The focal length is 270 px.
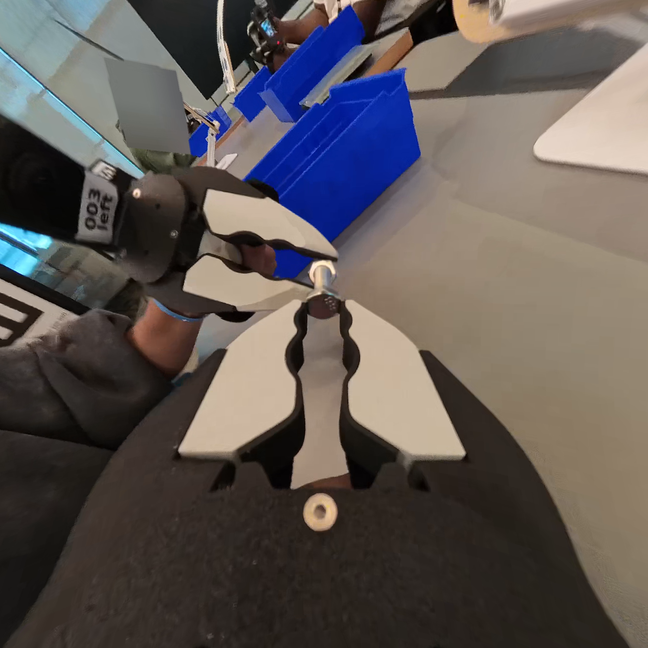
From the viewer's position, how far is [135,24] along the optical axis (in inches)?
130.78

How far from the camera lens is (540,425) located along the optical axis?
0.538ft

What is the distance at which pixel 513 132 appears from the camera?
305 millimetres

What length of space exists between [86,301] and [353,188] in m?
5.075

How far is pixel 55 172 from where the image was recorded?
0.134 metres

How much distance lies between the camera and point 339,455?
0.750ft

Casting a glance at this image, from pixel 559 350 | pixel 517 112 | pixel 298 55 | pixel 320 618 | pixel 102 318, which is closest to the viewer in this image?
pixel 320 618

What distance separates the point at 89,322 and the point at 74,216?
0.905 feet

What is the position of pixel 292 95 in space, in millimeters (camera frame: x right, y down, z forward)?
(-88, -636, 756)

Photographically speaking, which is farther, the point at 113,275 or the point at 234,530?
the point at 113,275

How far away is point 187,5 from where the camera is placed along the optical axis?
2607 mm

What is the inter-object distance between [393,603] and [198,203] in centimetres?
20.2

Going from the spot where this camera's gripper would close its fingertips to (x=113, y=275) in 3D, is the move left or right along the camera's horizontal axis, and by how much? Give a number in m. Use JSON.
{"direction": "left", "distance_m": 3.115}

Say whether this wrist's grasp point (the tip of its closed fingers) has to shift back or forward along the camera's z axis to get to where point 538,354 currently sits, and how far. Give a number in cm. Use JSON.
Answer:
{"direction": "forward", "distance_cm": 4.0}

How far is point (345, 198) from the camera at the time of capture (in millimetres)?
371

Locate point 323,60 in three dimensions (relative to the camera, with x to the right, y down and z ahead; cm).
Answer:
(0.0, -71.4, 73.8)

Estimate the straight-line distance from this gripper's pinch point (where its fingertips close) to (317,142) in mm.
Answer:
478

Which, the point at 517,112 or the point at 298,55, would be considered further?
the point at 298,55

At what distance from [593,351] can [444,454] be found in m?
0.174

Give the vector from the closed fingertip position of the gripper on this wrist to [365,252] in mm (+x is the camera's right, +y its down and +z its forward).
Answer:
(53, -82, 204)

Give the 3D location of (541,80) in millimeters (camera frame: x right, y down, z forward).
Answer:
(258, -289, 322)

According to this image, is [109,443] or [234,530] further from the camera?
[109,443]

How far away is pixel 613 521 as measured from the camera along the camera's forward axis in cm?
13.1

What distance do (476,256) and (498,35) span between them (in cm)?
16.0

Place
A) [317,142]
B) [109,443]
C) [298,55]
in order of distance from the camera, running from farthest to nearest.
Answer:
[298,55] → [317,142] → [109,443]

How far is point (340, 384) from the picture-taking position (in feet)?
0.869

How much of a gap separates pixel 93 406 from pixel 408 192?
48.5 centimetres
